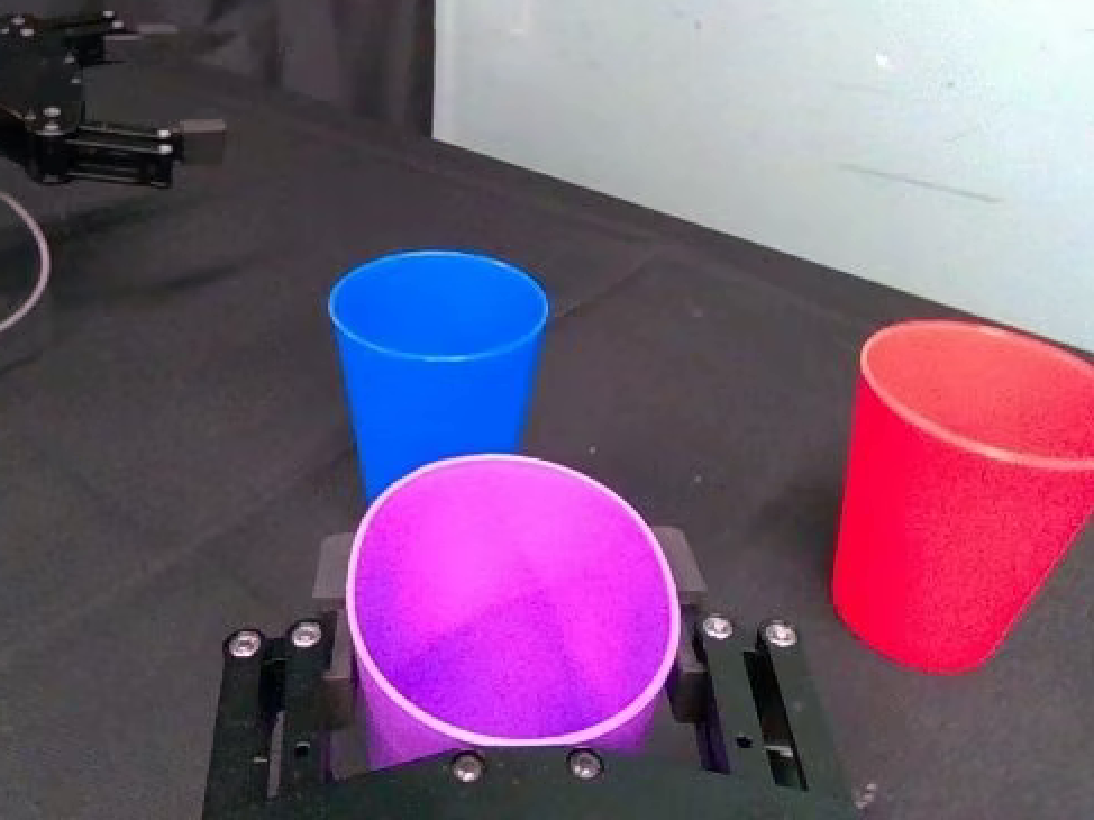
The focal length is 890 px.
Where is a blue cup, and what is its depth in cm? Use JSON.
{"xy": [441, 326], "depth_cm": 29.4}
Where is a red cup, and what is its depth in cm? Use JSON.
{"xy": [1000, 499], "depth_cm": 20.3}
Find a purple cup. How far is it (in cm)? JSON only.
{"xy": [511, 589], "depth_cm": 18.7}
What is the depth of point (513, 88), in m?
0.926
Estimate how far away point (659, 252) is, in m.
0.475
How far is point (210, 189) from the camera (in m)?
0.542
